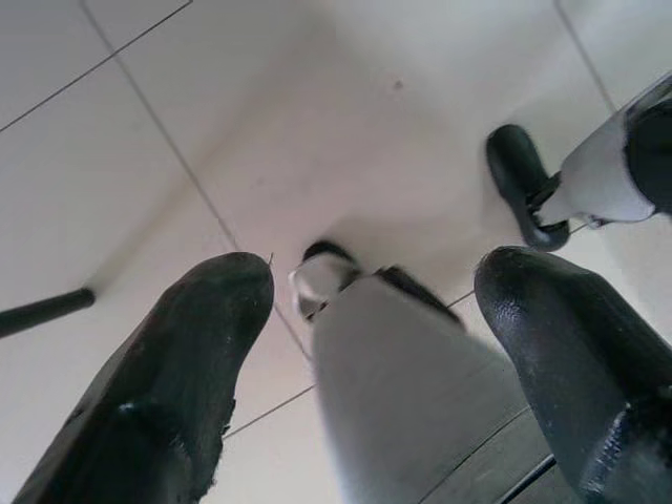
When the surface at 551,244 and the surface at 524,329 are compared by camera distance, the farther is the surface at 551,244.
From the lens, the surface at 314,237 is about 63.8 cm away.
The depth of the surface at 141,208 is 63.7 cm.
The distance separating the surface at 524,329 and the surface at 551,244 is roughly 60.1 cm.
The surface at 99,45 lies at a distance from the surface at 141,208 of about 24.5 cm.
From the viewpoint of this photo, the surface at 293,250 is 63.8 cm away.
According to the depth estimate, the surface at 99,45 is 62.0 cm from the camera.
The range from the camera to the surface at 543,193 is 56.9 cm.
